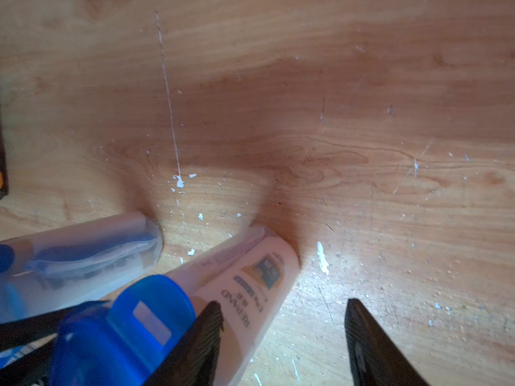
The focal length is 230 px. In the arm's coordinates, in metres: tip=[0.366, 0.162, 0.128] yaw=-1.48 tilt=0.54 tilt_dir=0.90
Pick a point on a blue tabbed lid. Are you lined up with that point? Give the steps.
Blue tabbed lid: pixel (114, 344)
Going straight down, the gripper lands at: (337, 233)
Error right in the image ≈ -0.072 m
Error up in the image ≈ -0.017 m
Image right, in the arm's axes = (cos(yaw), sin(yaw)) = (cos(-1.48), sin(-1.48)) = (0.091, -0.996)
Image up, in the arm's axes = (-sin(yaw), cos(yaw)) = (0.996, 0.091)
Move = error right × image right + error up × image up = -0.072 × (0.091, -0.996) + (-0.017) × (0.996, 0.091) = (-0.023, 0.070) m
New position = tip + move = (0.366, 0.162) + (-0.023, 0.070) = (0.343, 0.232) m
Length of the move = √((-0.023)² + 0.070²) = 0.074 m
Lined up (within 0.02 m)? 0.074 ≥ 0.02, so no
